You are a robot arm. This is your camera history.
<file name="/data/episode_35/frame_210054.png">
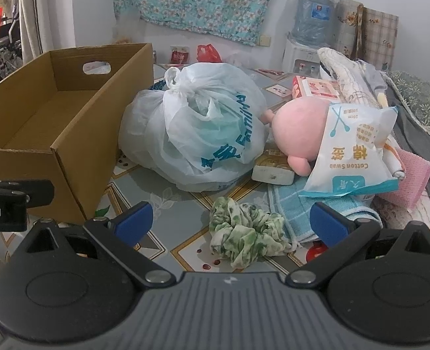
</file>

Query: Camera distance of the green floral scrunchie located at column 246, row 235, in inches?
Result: 8.9
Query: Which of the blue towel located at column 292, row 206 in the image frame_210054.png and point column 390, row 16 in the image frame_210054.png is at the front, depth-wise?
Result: blue towel located at column 292, row 206 in the image frame_210054.png
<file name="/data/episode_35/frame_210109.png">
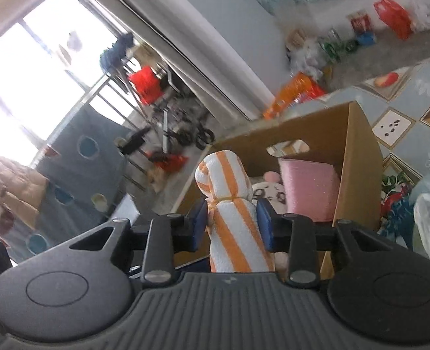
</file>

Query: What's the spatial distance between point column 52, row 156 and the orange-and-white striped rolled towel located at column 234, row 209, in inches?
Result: 95.8
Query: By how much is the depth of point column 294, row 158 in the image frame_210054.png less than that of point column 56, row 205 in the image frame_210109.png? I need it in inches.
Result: 64.1
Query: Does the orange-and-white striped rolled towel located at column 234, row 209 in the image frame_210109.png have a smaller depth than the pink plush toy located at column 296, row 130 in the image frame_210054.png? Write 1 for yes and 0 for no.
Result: 1
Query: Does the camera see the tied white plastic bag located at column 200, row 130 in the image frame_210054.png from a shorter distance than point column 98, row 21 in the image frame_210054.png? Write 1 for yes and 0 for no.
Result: 1
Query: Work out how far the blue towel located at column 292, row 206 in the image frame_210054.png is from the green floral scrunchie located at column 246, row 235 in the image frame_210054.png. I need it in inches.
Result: 3.4
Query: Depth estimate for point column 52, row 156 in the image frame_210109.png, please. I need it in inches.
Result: 77.7
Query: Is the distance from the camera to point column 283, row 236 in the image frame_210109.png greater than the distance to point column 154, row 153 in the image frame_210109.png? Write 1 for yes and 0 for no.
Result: 0
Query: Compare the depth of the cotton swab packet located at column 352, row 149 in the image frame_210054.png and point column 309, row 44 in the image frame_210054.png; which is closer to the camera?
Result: cotton swab packet located at column 352, row 149 in the image frame_210054.png
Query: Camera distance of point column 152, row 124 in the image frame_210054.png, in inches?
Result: 10.9
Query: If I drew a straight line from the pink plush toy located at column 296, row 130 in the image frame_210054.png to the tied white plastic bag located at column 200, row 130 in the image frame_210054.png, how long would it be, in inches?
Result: 4.8
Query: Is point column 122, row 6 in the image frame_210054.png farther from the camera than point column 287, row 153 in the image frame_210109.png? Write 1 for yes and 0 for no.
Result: 1
